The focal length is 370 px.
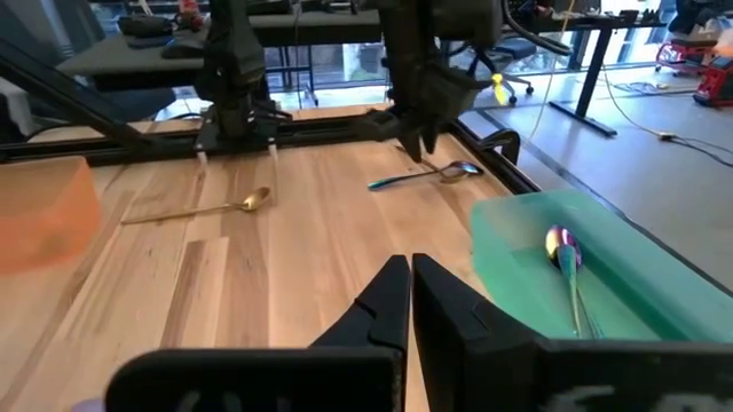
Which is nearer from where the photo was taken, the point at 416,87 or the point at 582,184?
the point at 416,87

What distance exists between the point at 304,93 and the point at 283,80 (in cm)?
21.7

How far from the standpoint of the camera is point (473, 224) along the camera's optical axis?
36.2cm

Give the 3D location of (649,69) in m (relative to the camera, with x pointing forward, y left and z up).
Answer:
(3.950, -2.959, 1.478)

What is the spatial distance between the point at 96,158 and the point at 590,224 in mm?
667

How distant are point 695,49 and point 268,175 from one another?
4881 mm

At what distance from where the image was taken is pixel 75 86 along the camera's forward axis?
52.4 centimetres

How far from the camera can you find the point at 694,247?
172.9cm

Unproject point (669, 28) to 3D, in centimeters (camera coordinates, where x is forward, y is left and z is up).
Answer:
(378.1, -302.9, 183.6)

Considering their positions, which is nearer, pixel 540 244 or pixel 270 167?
pixel 540 244

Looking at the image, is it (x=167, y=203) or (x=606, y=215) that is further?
(x=167, y=203)

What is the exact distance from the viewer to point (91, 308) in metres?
0.335

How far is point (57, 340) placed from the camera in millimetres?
307

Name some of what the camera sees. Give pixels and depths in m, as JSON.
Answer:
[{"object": "green tray", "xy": [641, 287], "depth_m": 0.322}]

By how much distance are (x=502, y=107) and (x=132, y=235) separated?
11.009 ft

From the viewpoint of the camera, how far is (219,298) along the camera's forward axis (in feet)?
1.139

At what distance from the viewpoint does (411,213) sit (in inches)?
18.21

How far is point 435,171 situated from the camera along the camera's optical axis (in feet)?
1.784
